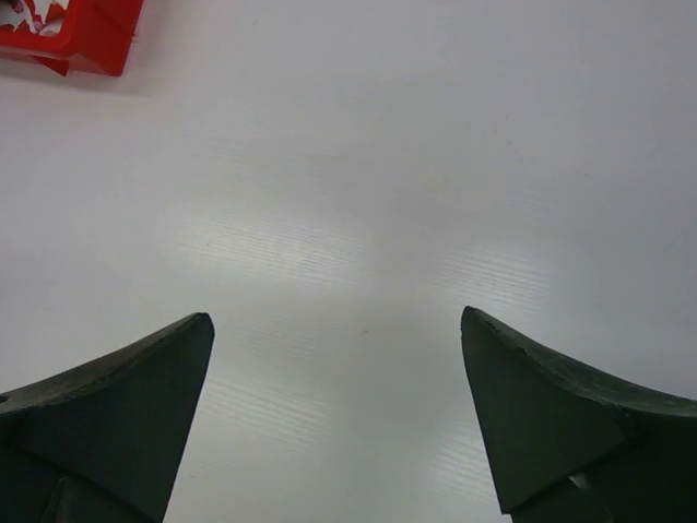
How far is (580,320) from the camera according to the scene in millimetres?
323

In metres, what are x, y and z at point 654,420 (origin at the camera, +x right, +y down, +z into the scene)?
(0.039, 0.021, 0.055)

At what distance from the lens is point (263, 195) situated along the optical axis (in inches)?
15.27

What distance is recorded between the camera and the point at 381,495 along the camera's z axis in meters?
0.341

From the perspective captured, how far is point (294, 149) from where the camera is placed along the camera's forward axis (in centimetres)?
38.6

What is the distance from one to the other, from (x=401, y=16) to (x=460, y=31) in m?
0.054

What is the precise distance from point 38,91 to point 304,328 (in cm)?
39.1

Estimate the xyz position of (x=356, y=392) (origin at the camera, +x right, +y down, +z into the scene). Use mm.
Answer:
(7, 107, 353)

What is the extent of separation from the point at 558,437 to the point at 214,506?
1.234ft

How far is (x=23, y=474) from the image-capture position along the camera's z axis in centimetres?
6.4

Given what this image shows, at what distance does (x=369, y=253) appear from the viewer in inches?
14.22

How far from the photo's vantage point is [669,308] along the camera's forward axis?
31.2cm

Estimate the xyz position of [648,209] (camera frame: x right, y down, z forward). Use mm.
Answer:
(226, -40, 322)

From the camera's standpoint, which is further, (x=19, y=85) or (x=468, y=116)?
(x=19, y=85)

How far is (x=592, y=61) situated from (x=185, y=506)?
1.669 feet

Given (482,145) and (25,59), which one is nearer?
(482,145)

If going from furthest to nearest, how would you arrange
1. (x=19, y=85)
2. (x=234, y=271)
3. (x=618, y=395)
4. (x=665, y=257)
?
(x=19, y=85), (x=234, y=271), (x=665, y=257), (x=618, y=395)

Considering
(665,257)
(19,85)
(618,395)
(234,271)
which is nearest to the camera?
(618,395)

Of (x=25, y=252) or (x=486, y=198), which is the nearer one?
(x=486, y=198)

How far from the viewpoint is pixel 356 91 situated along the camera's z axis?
0.380 meters

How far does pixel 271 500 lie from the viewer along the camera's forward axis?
0.360 m

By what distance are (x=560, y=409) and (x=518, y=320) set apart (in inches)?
10.62

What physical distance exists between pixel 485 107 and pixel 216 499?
1.327ft
